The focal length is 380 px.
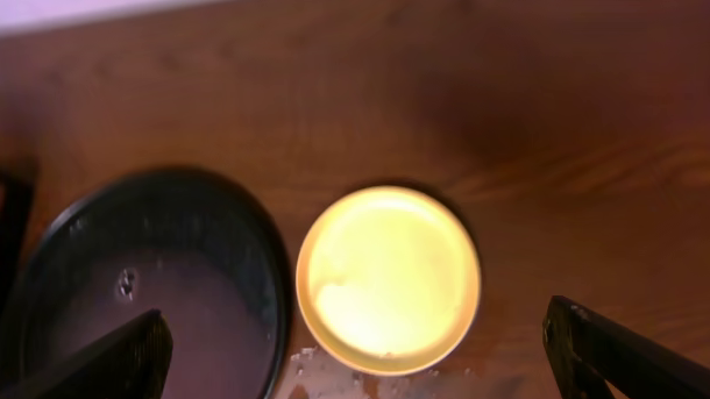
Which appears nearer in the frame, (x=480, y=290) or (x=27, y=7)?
(x=480, y=290)

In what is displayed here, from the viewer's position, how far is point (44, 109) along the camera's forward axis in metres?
0.557

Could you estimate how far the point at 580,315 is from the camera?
82 millimetres

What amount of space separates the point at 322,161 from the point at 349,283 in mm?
153

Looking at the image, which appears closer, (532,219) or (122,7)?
(532,219)

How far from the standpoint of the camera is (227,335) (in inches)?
16.55

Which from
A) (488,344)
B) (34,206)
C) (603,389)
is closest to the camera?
(603,389)

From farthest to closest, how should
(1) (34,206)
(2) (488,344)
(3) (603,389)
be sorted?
(1) (34,206)
(2) (488,344)
(3) (603,389)

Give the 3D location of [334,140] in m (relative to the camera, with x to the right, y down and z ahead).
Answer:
(-0.026, -0.075, 0.475)

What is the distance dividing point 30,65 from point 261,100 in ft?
1.349

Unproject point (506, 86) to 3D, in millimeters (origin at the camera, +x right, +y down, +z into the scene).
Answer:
(185, -138, 462)

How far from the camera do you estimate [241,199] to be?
0.470 meters

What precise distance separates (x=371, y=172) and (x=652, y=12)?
39.3cm

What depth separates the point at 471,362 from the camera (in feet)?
1.254

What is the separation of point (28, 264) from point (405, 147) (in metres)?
0.504

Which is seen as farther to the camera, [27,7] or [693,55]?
[27,7]

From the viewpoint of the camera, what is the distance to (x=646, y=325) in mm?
370

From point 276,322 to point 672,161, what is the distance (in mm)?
464

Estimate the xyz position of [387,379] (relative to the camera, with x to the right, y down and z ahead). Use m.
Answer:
(0.033, 0.185, 0.389)

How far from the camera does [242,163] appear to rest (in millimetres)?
484

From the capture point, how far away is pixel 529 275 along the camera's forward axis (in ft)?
1.307

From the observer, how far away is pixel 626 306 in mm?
377

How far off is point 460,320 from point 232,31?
49.5 centimetres
